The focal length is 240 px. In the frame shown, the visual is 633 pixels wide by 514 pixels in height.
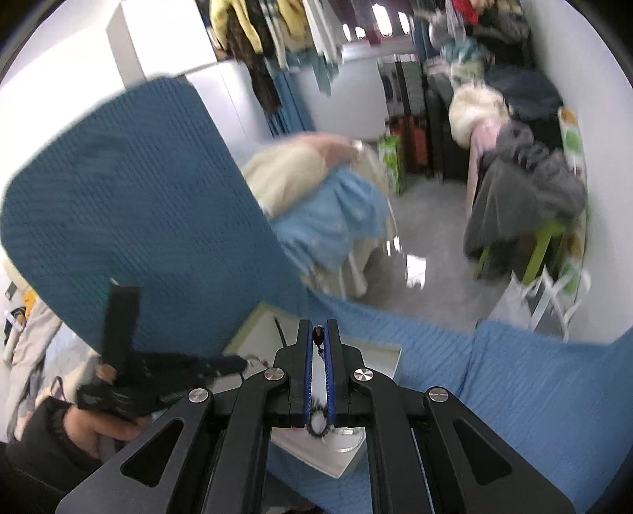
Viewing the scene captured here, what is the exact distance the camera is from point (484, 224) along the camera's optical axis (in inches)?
26.41

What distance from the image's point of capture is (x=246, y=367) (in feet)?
0.779

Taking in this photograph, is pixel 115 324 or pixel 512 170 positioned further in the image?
pixel 512 170

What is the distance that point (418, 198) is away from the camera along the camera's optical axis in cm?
134.7

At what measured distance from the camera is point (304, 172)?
0.504 metres

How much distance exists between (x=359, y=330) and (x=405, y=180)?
1.419 meters

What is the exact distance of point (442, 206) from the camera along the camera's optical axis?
123.9cm

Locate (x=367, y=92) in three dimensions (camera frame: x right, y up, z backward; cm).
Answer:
(46.6, 151.2, -172.9)

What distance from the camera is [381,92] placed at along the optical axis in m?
1.671

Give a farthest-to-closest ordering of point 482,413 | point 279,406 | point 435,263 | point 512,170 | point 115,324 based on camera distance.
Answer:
point 435,263 > point 512,170 > point 482,413 > point 115,324 > point 279,406

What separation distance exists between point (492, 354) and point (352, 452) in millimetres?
274

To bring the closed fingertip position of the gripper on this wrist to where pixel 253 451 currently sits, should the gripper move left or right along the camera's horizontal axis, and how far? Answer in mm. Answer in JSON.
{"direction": "left", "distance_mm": 16}

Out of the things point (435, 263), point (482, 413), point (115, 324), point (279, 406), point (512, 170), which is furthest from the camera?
point (435, 263)

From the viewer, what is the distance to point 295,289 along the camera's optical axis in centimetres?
48.6

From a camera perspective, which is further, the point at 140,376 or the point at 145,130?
the point at 145,130

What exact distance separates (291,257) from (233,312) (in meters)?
0.169

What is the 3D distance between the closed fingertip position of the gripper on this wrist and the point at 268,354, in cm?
33.6

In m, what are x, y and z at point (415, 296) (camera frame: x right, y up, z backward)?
(0.404, -0.135, -0.910)

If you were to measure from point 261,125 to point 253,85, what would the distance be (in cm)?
92.1

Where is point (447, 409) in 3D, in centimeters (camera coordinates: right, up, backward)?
(4.0, -4.4, -5.5)

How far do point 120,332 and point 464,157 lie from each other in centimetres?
160.4

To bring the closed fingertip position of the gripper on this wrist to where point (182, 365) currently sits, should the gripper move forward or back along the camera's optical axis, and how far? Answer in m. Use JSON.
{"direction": "forward", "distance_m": 0.087}

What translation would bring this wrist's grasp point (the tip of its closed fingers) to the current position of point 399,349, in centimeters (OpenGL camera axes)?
(10.1, -6.8, -13.8)

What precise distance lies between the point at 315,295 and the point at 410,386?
268 millimetres

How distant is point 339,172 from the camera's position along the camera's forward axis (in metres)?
0.609

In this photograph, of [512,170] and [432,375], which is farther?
[512,170]

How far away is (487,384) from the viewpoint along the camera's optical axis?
0.275 meters
